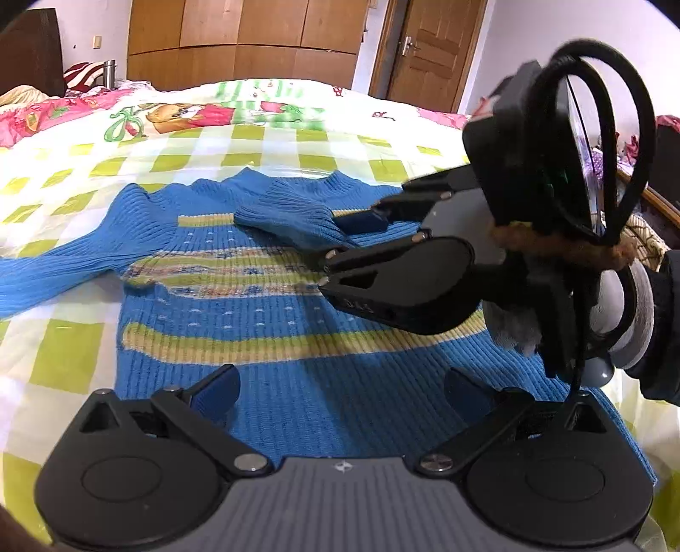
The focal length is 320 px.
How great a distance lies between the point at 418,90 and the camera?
2.291 m

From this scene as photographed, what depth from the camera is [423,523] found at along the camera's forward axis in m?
0.043

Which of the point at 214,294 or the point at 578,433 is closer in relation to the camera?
the point at 578,433

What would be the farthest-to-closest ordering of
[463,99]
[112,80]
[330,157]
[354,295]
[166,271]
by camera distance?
[463,99] > [112,80] > [330,157] > [166,271] > [354,295]

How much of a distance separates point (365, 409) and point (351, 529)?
13.7 cm

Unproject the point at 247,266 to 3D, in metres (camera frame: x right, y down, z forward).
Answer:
(-0.077, -0.023, 0.250)

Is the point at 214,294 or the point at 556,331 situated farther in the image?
the point at 214,294

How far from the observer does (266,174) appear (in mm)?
387

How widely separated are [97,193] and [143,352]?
284 millimetres

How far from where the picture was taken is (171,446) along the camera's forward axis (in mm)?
59

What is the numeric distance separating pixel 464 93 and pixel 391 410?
324.8cm

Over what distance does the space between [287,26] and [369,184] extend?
6.535ft

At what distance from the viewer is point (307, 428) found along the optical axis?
161 mm

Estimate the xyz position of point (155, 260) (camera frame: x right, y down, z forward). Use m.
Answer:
(-0.144, -0.027, 0.215)

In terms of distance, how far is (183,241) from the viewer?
0.822 feet

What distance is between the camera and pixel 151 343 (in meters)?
0.175

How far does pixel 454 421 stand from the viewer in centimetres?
17.5

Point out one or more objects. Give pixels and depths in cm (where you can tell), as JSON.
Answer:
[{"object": "checked bed", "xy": [64, 340]}, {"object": "blue sleeve", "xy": [293, 217], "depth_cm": 27.0}, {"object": "blue striped sweater", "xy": [272, 306], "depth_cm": 22.7}]
